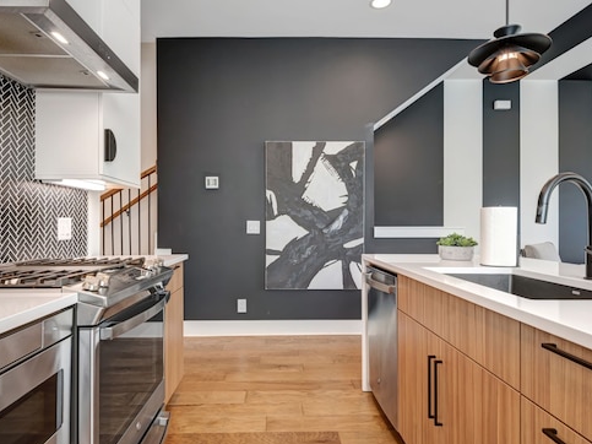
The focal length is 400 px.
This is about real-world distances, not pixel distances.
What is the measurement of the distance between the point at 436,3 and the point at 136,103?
104 inches

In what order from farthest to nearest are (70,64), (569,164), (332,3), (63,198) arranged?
(569,164)
(332,3)
(63,198)
(70,64)

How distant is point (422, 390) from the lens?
1667mm

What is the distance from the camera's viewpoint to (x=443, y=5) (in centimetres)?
348

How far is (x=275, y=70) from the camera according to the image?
13.2ft

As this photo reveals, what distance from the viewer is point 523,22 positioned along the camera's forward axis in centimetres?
379

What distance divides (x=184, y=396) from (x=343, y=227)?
212 cm

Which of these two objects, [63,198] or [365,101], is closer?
[63,198]

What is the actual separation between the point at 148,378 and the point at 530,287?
1.67 m

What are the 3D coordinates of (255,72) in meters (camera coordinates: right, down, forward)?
(-0.41, -1.50, 4.00)

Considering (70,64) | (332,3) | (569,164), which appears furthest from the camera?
(569,164)

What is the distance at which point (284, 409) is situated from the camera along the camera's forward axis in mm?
2421

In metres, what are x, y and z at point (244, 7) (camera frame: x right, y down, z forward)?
(-0.45, -1.86, 3.46)

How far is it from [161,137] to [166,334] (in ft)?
7.78

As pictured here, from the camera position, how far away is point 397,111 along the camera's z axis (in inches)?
165

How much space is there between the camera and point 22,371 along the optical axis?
2.94ft

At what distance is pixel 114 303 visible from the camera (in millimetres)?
1287

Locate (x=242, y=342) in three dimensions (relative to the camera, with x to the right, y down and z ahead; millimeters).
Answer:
(-508, 1127, 3700)

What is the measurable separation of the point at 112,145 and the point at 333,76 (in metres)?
2.63

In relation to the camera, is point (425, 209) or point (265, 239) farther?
point (425, 209)

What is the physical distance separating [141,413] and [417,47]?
4010 millimetres

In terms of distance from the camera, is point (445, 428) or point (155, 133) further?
point (155, 133)

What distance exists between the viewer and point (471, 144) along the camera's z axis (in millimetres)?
4793
